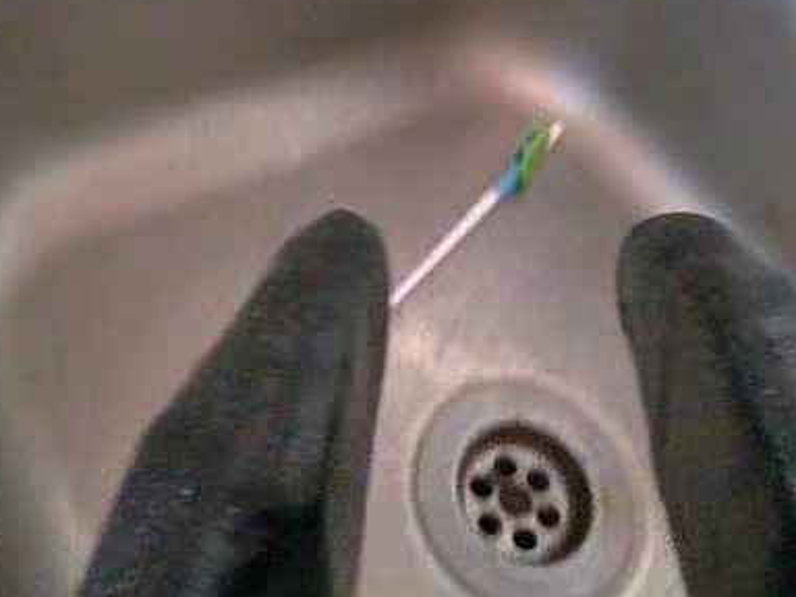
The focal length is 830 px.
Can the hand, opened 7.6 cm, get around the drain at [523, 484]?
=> yes
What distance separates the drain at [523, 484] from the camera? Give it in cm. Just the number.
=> 29.8
